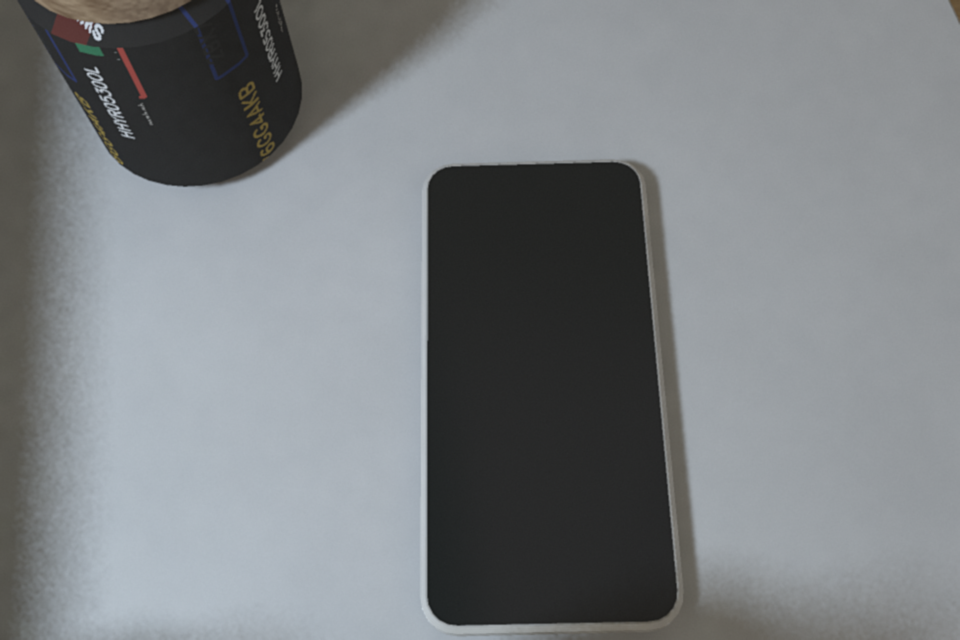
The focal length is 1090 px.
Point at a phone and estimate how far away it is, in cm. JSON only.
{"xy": [543, 404], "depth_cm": 34.2}
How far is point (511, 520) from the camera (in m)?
0.33
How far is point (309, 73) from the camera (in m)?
0.41
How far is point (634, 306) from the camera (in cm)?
35.5
